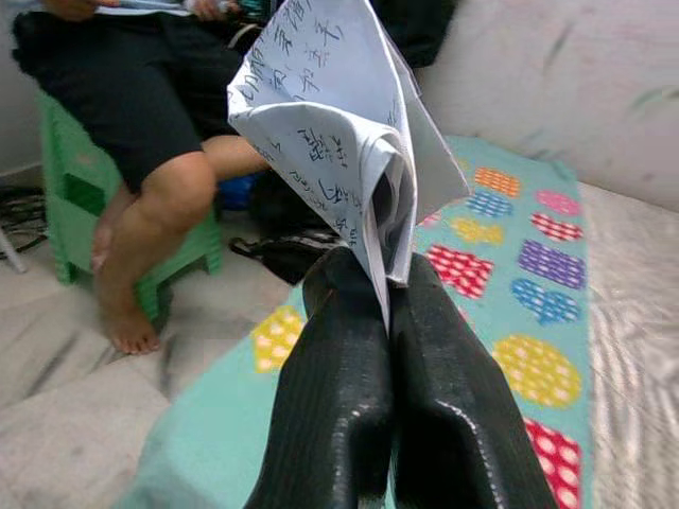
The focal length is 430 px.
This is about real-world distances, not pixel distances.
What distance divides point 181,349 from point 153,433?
58.7cm

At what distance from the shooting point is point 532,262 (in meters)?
0.870

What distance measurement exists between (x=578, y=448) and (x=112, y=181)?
0.937 m

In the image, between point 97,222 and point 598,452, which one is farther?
point 97,222

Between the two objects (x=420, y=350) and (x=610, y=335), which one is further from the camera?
(x=610, y=335)

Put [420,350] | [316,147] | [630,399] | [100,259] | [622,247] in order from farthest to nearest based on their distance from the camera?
[622,247] → [100,259] → [630,399] → [316,147] → [420,350]

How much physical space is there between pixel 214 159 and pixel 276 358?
0.522 metres

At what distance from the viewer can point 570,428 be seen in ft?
1.805

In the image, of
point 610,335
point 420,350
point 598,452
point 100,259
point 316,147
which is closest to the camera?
point 420,350

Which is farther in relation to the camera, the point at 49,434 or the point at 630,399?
the point at 49,434

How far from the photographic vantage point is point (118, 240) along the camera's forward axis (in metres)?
0.809

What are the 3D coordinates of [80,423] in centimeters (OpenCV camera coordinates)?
(-51.9, 34.2, 84.7)

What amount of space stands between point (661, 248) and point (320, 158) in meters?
1.234

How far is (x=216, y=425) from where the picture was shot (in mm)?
461

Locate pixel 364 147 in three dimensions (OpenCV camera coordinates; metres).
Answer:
(0.004, -0.018, 0.075)

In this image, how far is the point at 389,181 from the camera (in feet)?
0.254

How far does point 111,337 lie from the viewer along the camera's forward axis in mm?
986

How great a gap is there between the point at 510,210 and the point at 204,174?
0.723m

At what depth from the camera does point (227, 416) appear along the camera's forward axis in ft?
1.550

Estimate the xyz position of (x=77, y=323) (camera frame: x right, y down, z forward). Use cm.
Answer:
(-63.1, 17.4, 102.0)

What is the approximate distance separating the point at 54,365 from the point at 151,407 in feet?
0.799

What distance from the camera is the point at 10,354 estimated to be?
93.0 cm

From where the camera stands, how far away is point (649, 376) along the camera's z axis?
661 mm
